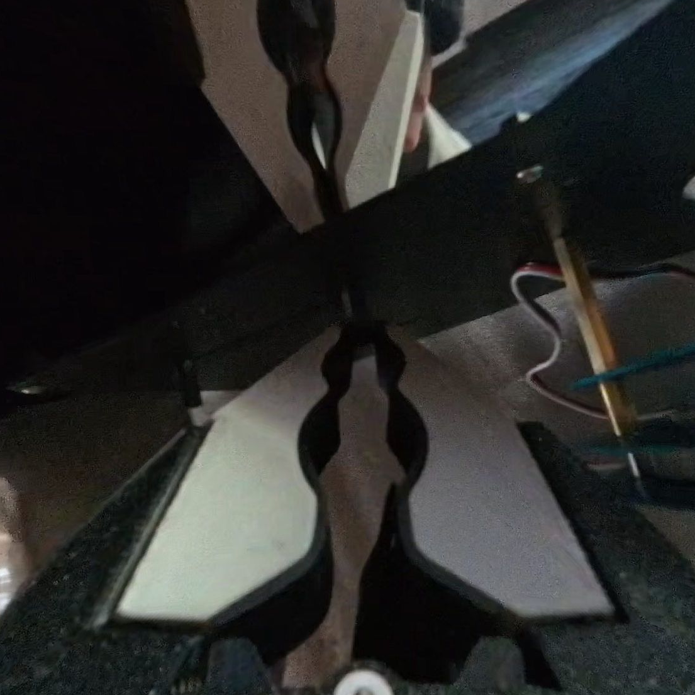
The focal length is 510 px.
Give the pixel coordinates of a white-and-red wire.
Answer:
[560, 342]

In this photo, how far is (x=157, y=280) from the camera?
11.89 inches

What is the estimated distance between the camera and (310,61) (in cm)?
15.3

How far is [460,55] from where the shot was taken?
161.4 cm

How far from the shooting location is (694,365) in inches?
7.05

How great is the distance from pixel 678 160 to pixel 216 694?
0.396 feet

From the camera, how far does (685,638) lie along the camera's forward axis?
0.187 ft

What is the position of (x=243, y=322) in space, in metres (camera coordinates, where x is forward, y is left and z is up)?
(0.144, 0.029, 0.006)

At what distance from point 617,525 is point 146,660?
66mm

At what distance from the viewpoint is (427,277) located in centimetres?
13.9

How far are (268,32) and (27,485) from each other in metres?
0.323

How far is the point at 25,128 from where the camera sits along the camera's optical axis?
0.690 ft

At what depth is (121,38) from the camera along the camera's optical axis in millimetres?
221

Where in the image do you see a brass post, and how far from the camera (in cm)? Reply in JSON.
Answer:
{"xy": [592, 316], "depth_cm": 13.6}

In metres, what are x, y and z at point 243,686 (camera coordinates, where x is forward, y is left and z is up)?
(0.054, 0.011, -0.037)

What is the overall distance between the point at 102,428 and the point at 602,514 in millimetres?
314
